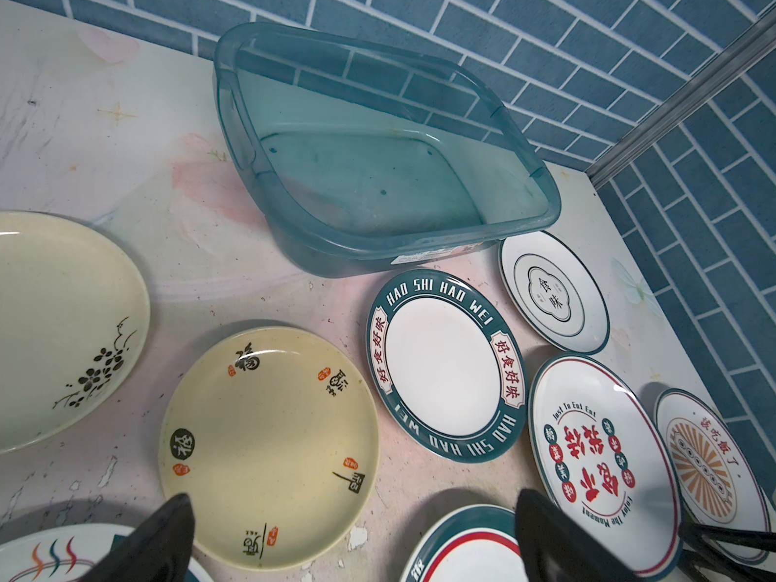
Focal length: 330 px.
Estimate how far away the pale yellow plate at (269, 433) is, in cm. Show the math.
Physical size ≈ 15.0 cm
Edge pixels: (159, 448), (378, 448)
Apparent size = 378 - 159 = 219 px
Distance = focal length × physical size / apparent size = 330 × 15.0 / 219 = 22.6 cm
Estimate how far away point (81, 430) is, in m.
0.204
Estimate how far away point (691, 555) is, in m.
0.330
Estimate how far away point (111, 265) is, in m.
0.240
